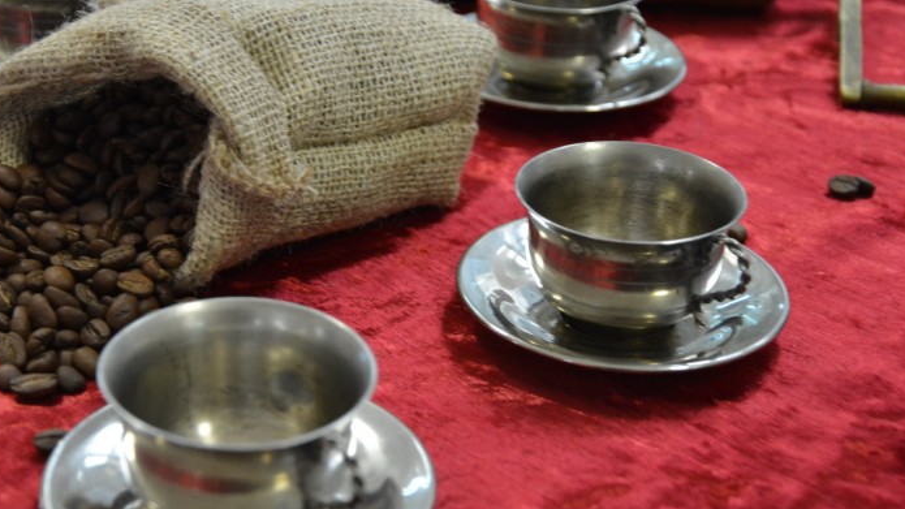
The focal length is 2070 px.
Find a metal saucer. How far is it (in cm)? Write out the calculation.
Location: (608, 346)
Opposite edges: (460, 292), (775, 333)
Span in the image = √((775 - 460)² + (333 - 292)²) = 318 px
Actual span ≈ 8.3 cm
Distance = focal length · actual span / span in the image = 2070 · 8.3 / 318 = 54.0 cm
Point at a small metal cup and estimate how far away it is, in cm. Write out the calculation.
Location: (238, 412)
Opposite edges: (103, 393), (348, 430)
Span in the image = √((348 - 103)² + (430 - 393)²) = 248 px
Actual span ≈ 5.7 cm
Distance = focal length · actual span / span in the image = 2070 · 5.7 / 248 = 47.6 cm
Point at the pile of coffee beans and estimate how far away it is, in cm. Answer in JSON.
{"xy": [39, 254], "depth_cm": 55.6}
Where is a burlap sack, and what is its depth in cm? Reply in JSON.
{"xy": [270, 99], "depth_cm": 55.3}
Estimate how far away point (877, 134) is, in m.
0.69
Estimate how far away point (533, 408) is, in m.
0.53
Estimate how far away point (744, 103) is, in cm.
70.9
